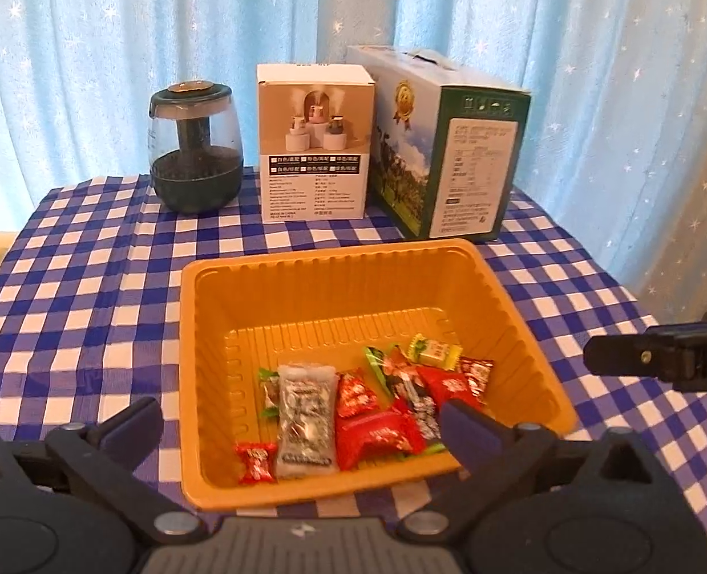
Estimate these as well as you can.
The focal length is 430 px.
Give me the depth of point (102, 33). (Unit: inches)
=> 23.6 in
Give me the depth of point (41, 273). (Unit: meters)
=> 0.410 m
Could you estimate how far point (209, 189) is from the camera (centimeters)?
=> 51.1 cm
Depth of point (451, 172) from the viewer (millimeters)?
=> 457 mm
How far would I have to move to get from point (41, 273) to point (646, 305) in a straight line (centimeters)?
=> 148.9 cm
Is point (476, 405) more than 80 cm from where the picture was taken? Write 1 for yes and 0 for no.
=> 0
